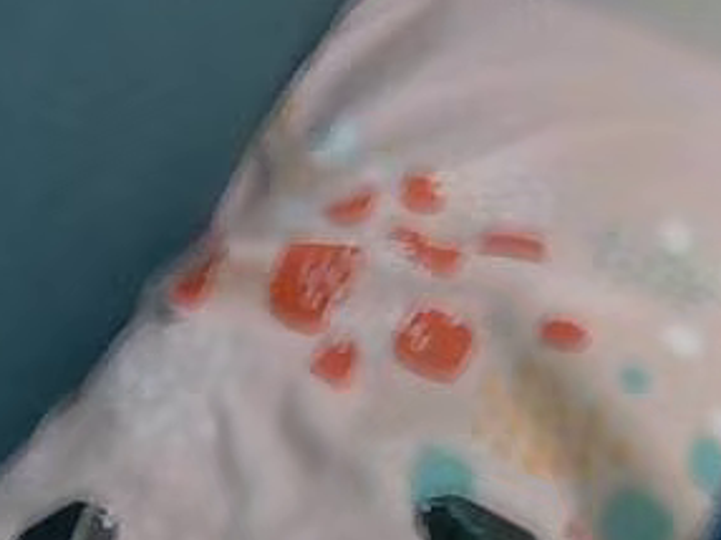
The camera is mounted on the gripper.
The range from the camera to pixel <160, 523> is 0.391 metres.
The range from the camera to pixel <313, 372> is 0.424 metres.
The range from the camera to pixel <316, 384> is 0.420 metres.
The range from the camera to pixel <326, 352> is 0.432 metres.
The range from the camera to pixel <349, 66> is 0.656 metres.
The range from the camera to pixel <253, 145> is 0.630 metres.
